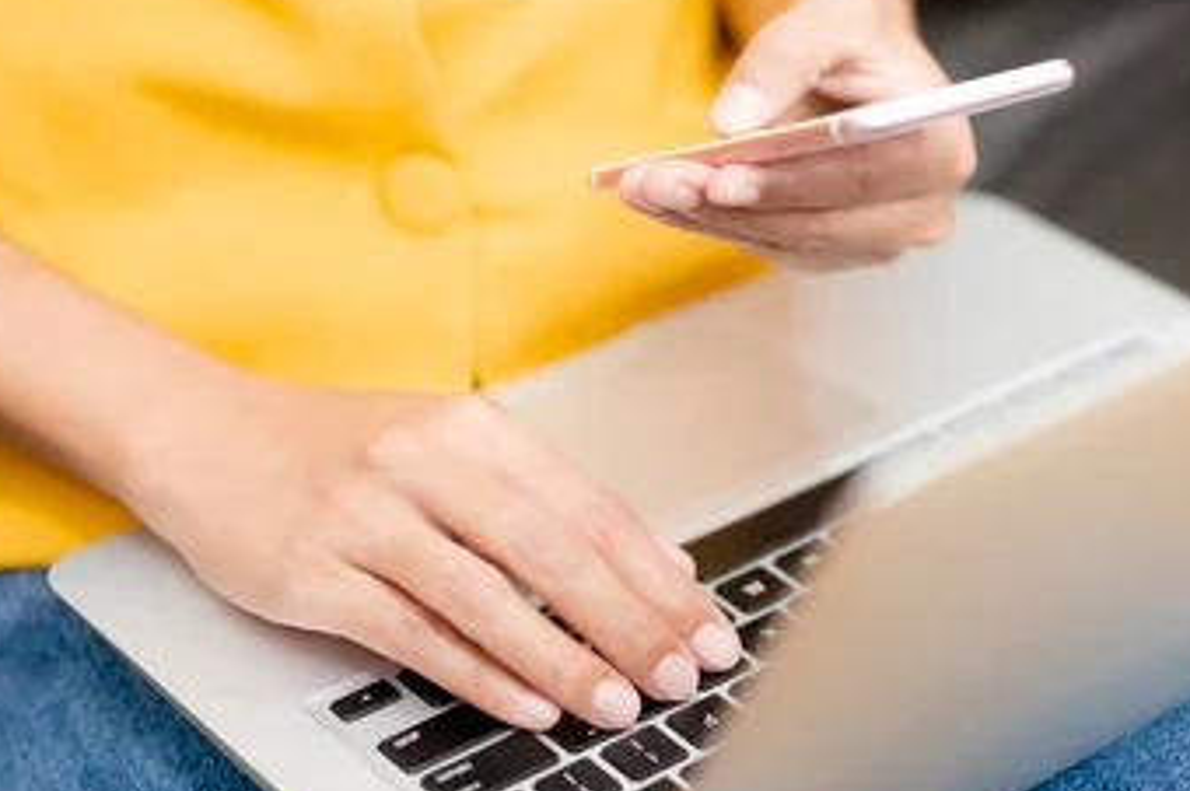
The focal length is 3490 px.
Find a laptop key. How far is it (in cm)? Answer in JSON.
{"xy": [491, 771], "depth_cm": 88.6}
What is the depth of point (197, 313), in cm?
98.2
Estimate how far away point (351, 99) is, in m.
0.970
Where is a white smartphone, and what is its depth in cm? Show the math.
Position in the image: (862, 120)
Edges: (589, 183), (1076, 75)
Apparent size = √((1076 − 589)² + (183 − 75)²) = 499 px
Real size ≈ 11.9 cm
Distance = focal length × real size ÷ apparent size = 3490 × 11.9 ÷ 499 = 83.2 cm
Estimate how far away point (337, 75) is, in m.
0.965
